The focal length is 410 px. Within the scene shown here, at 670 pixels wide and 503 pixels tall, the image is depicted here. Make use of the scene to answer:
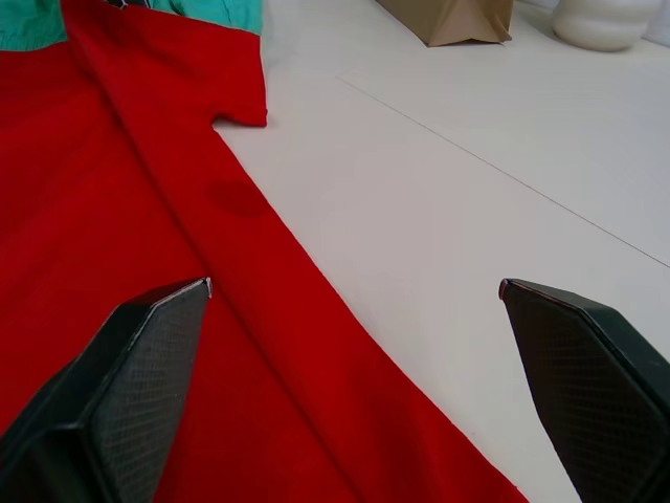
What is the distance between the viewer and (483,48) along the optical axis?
449 millimetres

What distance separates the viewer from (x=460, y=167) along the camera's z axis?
0.908 ft

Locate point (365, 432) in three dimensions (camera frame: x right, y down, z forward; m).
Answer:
(0.011, 0.064, 0.143)

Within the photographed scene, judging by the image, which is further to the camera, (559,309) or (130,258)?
(130,258)

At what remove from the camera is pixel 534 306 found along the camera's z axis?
0.284ft

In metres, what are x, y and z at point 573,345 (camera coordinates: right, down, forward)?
(0.042, 0.017, 0.072)

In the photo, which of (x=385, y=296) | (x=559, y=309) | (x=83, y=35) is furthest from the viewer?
(x=83, y=35)

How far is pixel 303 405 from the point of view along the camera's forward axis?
0.489 ft

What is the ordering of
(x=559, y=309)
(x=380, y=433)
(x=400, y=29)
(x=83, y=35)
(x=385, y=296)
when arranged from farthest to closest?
(x=400, y=29) > (x=83, y=35) > (x=385, y=296) > (x=380, y=433) > (x=559, y=309)

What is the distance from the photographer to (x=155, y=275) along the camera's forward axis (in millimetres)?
190

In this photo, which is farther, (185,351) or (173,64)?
(173,64)

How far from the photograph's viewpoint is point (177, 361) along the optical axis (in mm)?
81

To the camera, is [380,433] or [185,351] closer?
[185,351]

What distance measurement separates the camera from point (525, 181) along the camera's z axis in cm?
26.8

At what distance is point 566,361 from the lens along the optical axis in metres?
0.07

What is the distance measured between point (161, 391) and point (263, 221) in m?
0.15

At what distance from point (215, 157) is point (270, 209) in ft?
0.18

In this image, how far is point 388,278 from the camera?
0.652 feet

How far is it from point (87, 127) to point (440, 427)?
264 mm

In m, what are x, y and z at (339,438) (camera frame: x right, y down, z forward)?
(0.001, 0.066, 0.141)

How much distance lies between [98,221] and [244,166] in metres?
0.09

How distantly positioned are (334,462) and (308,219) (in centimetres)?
12.8

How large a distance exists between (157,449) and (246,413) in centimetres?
7.8
